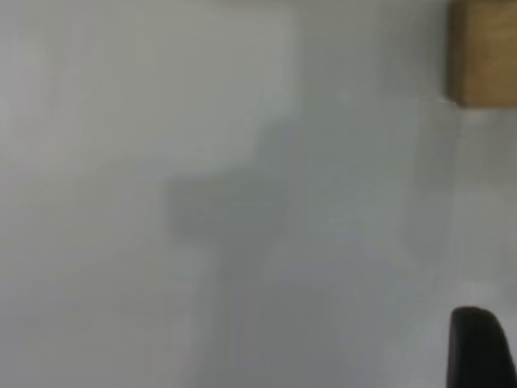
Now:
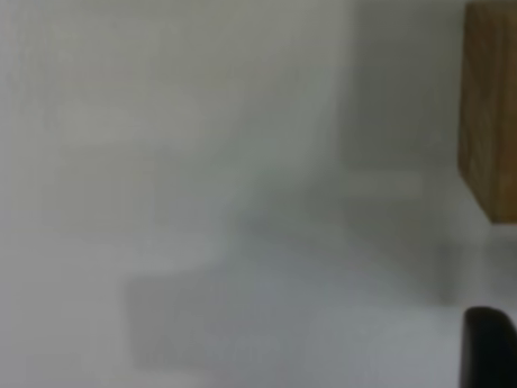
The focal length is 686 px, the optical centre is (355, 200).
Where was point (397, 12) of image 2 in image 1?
[411, 14]
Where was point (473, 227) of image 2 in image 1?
[460, 142]
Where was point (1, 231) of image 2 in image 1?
[182, 148]
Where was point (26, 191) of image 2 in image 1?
[198, 123]
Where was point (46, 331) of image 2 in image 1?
[204, 211]
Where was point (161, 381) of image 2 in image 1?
[271, 244]
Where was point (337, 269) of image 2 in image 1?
[378, 170]
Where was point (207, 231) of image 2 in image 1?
[301, 146]
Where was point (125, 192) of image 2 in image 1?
[255, 123]
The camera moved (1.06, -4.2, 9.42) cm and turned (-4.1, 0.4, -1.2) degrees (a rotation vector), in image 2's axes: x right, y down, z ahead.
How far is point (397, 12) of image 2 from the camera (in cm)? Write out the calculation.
Match in image 1: (411, 14)
Lens distortion: small
With the camera's turn undone = (411, 14) rotated by (4.1, -0.4, 1.2) degrees = (412, -39)
Parallax in y = -39 − 12 = -51 px
Pixels from centre = -39 − 200 = -239 px
Depth = (focal length × move down − pixels from centre × move ahead) ÷ parallax = (686 × (-4.2) − (-239) × 9.42) ÷ (-51) = (-2881.2 − (-2251.38)) ÷ (-51) = -629.82 ÷ (-51) = 12.3 cm
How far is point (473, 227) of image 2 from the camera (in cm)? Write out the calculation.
Match in image 1: (460, 142)
Lens distortion: small
With the camera's turn undone = (460, 142) rotated by (4.1, -0.4, 1.2) degrees = (458, 94)
Parallax in y = 94 − 227 = -133 px
Pixels from centre = 94 − 200 = -106 px
Depth = (focal length × move down − pixels from centre × move ahead) ÷ parallax = (686 × (-4.2) − (-106) × 9.42) ÷ (-133) = (-2881.2 − (-998.52)) ÷ (-133) = -1882.68 ÷ (-133) = 14.2 cm
